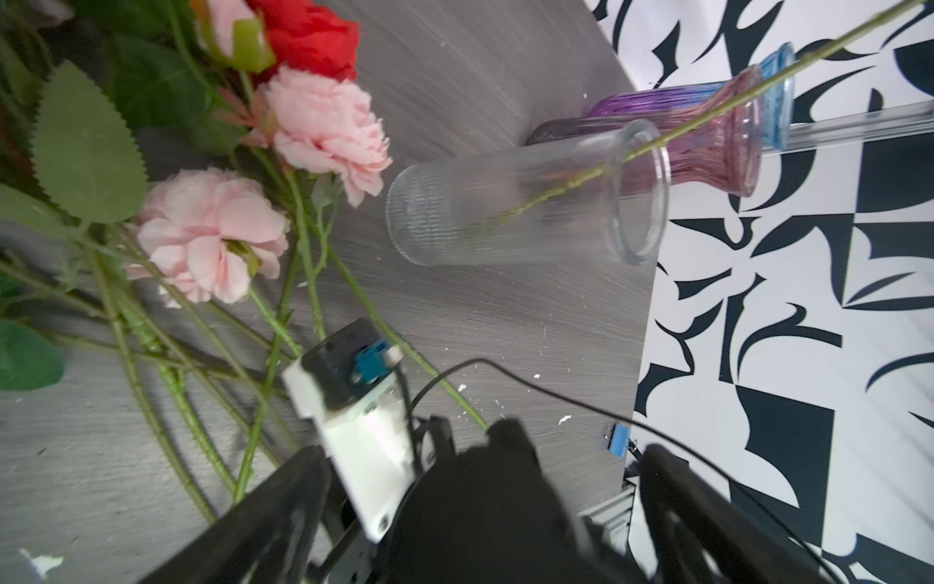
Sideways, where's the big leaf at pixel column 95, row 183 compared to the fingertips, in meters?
left by 0.144
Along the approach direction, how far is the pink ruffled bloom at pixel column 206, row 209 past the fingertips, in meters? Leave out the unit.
0.102
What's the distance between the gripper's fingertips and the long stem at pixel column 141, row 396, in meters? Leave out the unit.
0.212
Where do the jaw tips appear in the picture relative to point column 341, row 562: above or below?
above
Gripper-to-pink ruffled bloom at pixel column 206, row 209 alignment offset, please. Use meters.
left by 0.136 and up by 0.043
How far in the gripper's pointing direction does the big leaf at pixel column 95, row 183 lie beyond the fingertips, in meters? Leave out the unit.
0.066
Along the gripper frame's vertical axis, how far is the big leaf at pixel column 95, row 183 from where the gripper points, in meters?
up by 0.062
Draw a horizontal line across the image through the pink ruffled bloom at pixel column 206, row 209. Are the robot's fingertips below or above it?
below
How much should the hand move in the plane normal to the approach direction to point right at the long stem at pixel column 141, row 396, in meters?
left by 0.190 and down by 0.051
